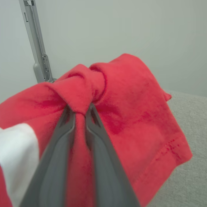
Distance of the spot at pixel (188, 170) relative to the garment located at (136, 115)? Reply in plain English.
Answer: The Euclidean distance from the garment located at (136, 115) to the spot at pixel (188, 170) measures 136 mm.
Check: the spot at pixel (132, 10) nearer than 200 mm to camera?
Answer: no
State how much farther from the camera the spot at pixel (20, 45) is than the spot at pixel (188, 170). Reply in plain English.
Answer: Compared with the spot at pixel (188, 170), the spot at pixel (20, 45) is farther from the lens by 314 mm.
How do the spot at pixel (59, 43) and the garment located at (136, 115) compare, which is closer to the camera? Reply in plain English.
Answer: Measured from the camera, the closer of the spot at pixel (59, 43) and the garment located at (136, 115) is the garment located at (136, 115).
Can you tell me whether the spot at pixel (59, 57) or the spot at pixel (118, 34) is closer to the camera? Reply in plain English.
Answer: Depth-wise, of the spot at pixel (59, 57) and the spot at pixel (118, 34), the nearer is the spot at pixel (118, 34).
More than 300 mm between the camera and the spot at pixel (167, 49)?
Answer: yes
